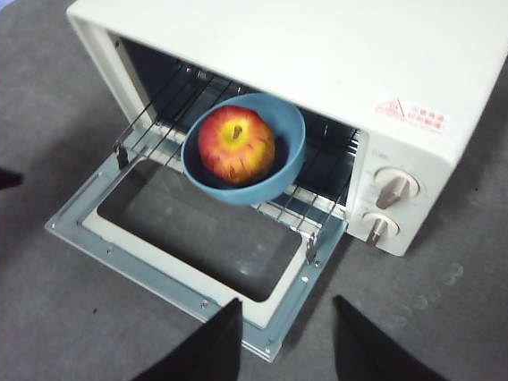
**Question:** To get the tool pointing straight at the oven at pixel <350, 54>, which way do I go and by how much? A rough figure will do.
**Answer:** 50 millimeters right, 74 millimeters up.

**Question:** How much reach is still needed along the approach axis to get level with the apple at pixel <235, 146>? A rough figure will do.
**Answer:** 251 millimeters.

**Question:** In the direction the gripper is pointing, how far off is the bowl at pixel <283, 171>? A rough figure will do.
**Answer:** 230 millimeters.

